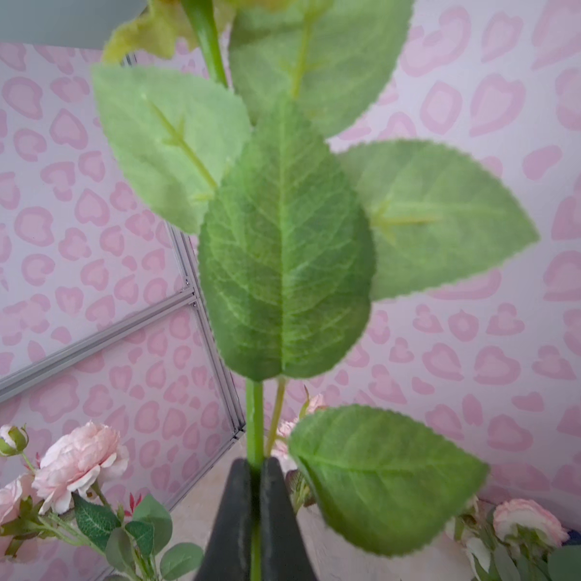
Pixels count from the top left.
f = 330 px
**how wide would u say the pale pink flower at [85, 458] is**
roughly 48 mm

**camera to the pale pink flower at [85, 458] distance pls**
roughly 278 mm

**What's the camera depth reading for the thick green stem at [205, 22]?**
roughly 79 mm

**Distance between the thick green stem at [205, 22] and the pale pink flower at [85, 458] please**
roughly 307 mm

